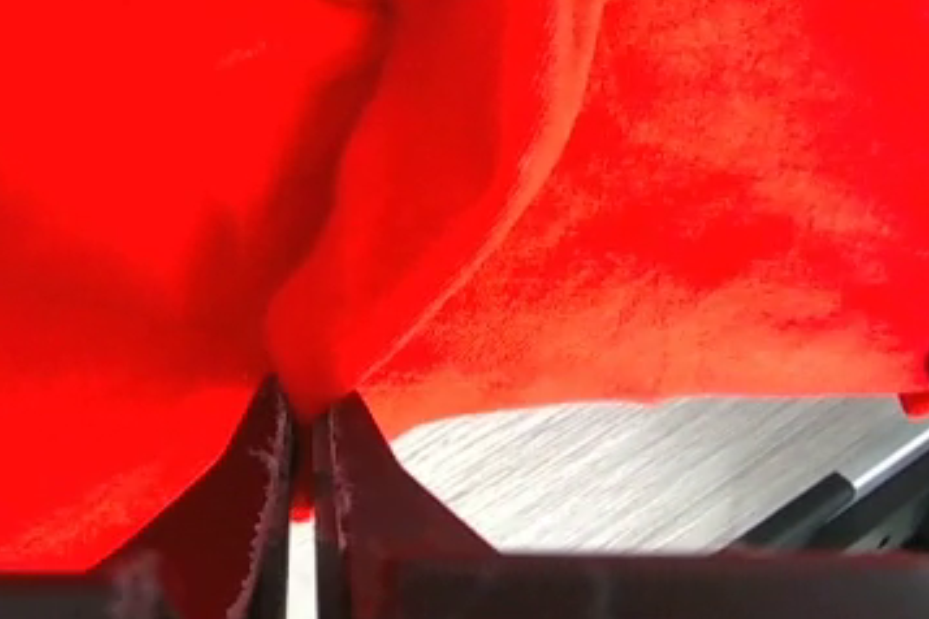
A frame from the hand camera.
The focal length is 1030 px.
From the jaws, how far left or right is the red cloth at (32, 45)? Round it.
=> left: 3 cm
